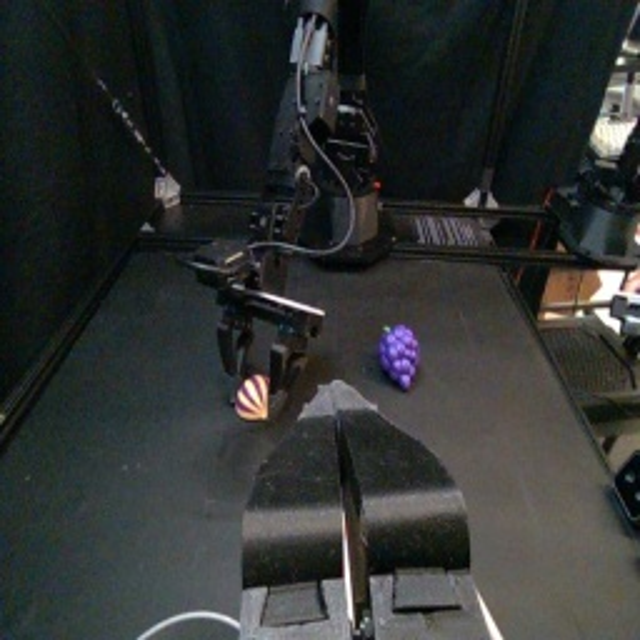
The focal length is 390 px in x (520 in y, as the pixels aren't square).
### What's the range from the camera to the point at x=466, y=213? A rough figure will do.
The point at x=466, y=213 is at a depth of 100 cm.

### How far into the scene is the point at x=446, y=66, counting from the camera? A rough figure will do.
The point at x=446, y=66 sits 92 cm from the camera.

### Give an estimate of the distance between the point at x=446, y=66 and the point at x=1, y=391. A rough figure will do.
The direct distance between the point at x=446, y=66 and the point at x=1, y=391 works out to 102 cm.

### Please estimate how far the point at x=278, y=71 lies from the point at x=433, y=83. A rough figure will do.
The point at x=278, y=71 and the point at x=433, y=83 sit about 38 cm from each other.

